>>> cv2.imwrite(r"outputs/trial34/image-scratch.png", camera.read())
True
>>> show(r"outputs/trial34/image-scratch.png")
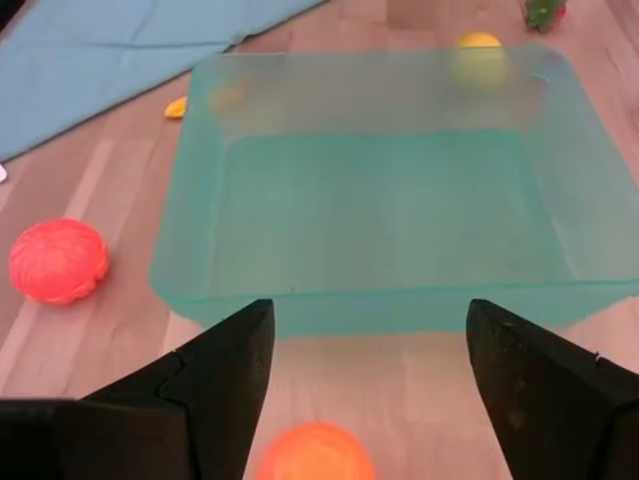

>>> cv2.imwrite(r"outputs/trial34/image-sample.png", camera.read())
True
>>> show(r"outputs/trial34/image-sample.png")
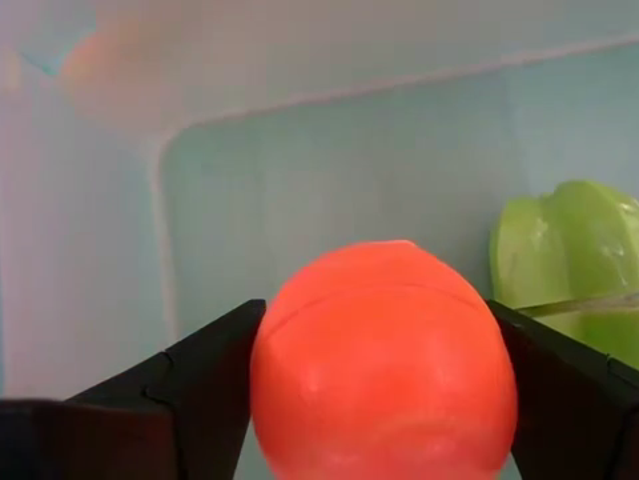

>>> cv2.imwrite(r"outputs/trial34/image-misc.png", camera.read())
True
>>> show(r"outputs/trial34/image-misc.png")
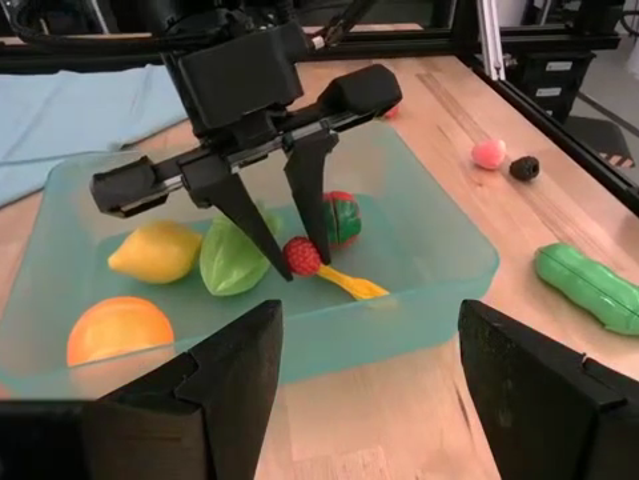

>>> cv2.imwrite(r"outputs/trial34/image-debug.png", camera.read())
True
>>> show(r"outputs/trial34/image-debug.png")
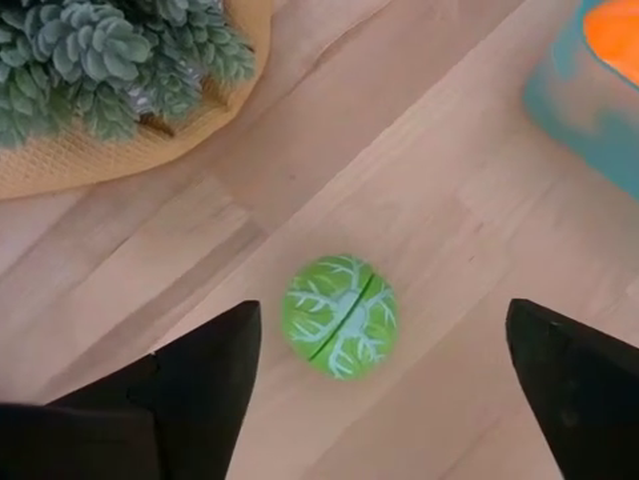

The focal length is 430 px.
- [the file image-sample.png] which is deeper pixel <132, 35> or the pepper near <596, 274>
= pixel <132, 35>
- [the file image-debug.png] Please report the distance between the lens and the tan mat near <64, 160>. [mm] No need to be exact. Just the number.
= 186
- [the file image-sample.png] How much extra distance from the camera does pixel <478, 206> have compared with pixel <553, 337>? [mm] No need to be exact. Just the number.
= 65
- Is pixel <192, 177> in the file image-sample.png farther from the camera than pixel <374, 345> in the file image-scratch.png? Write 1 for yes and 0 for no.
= 0
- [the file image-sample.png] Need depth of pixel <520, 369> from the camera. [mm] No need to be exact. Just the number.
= 81
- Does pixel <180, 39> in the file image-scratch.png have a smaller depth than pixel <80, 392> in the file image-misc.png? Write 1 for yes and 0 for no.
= 0
